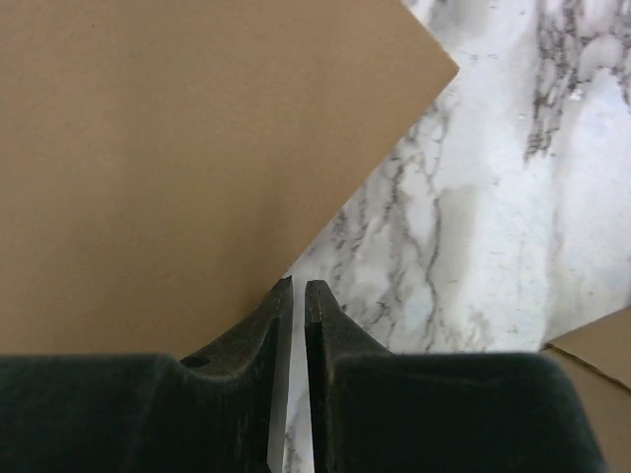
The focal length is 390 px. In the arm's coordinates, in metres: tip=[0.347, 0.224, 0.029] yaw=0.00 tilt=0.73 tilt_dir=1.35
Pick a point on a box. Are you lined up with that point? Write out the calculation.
Box: at (593, 354)
Going straight down, the gripper lands at: (293, 276)
Error right in the picture: about 0.132 m
Error up in the picture: about -0.038 m
Picture right, in the arm's axes = (cos(yaw), sin(yaw)) = (cos(0.00), sin(0.00)) = (1.000, 0.000)
Picture up, in the arm's axes = (-sin(yaw), cos(yaw)) = (0.000, 1.000)
Move = error right * picture right + error up * picture up = 0.132 * (1.000, 0.000) + (-0.038) * (0.000, 1.000) = (0.132, -0.038) m
Target = tip + move = (0.347, 0.224) + (0.132, -0.038) = (0.479, 0.186) m
Distance to move = sqrt(0.132^2 + (-0.038)^2) = 0.137 m
Lined up (within 0.02 m)? 0.137 >= 0.02, so no
